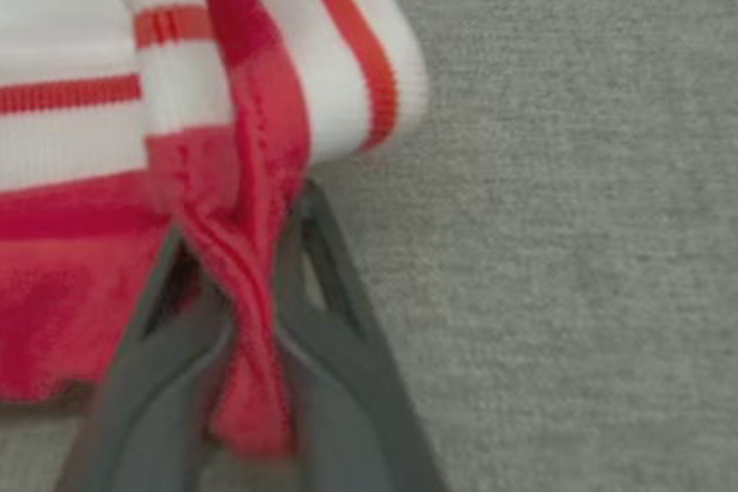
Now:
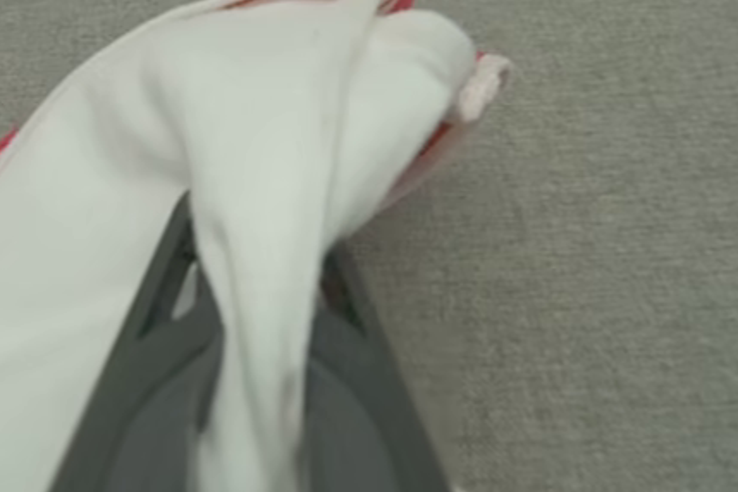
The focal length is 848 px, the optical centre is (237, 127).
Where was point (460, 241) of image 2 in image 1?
[651, 14]
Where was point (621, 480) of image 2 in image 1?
out of view
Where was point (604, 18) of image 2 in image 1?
out of view
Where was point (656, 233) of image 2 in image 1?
out of view
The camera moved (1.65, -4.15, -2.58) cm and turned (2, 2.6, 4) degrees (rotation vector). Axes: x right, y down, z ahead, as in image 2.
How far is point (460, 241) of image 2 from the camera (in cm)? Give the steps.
Same point in image 1: (651, 14)
Lens distortion: small
Without the rotation = (651, 14) rotated by (-2, -2.6, -4) degrees = (595, 19)
Parallax in y = 19 − 241 = -222 px
Pixels from centre = 19 − 127 = -108 px
Depth = (focal length × move down − pixels from centre × move ahead) ÷ parallax = (848 × (-4.15) − (-108) × (-2.58)) ÷ (-222) = (-3519.2 − 278.64) ÷ (-222) = -3797.84 ÷ (-222) = 17.1 cm
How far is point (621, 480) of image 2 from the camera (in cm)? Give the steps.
Same point in image 1: out of view, so can't triangulate
Estimated depth ≈ 13.6 cm
